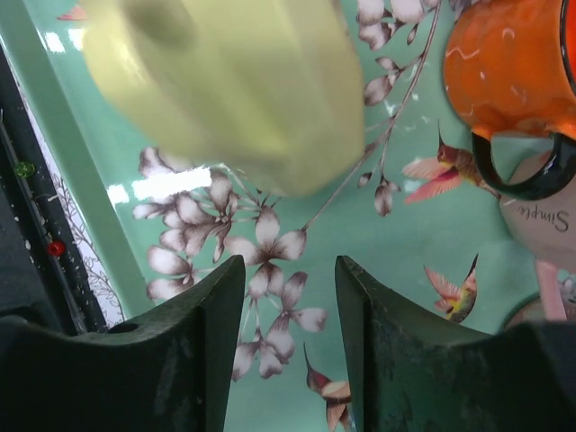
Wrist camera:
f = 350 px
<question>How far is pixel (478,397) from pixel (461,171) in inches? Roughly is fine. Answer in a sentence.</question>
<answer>Taking depth into account, pixel (478,397) and pixel (461,171) are 8 inches apart.</answer>
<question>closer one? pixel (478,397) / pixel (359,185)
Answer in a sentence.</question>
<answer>When pixel (478,397) and pixel (359,185) are compared by distance to the camera, the closer is pixel (478,397).</answer>
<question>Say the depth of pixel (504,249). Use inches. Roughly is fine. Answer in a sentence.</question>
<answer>The image puts pixel (504,249) at a depth of 9 inches.</answer>
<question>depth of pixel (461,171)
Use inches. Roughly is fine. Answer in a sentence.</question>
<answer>Pixel (461,171) sits 9 inches from the camera.</answer>
